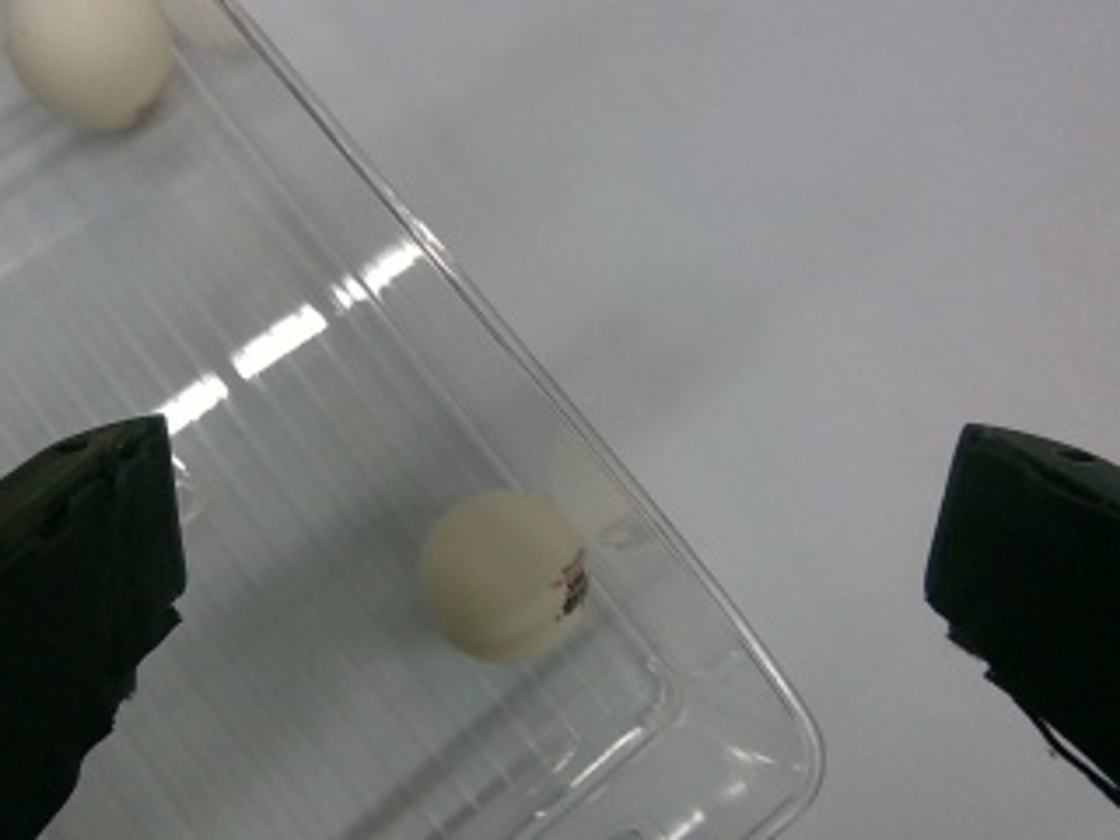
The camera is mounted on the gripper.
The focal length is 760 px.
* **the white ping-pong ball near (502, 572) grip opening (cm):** 3.7
